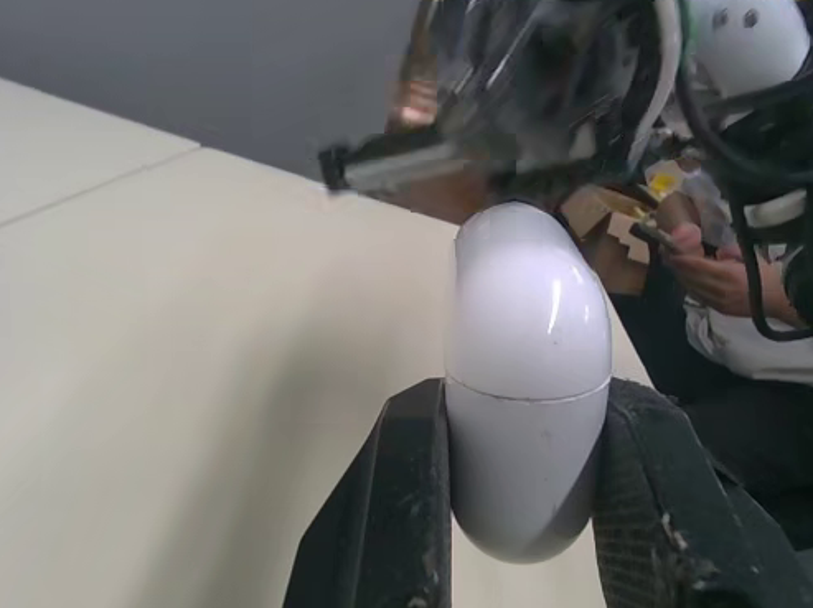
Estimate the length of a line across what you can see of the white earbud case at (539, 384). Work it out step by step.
True size: about 2.0 cm
Edge pixels: (444, 377), (607, 390)
Apparent size = sqrt((607 - 444)^2 + (390 - 377)^2) = 164 px
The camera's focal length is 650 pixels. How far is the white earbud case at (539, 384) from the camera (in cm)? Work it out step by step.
Distance = focal length * true size / apparent size = 650 * 2.0 / 164 = 7.9 cm
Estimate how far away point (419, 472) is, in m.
0.069
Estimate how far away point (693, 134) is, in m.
0.228
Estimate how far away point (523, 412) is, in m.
0.075
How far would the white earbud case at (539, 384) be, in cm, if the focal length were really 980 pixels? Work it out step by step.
Distance = focal length * true size / apparent size = 980 * 2.0 / 164 = 12.0 cm
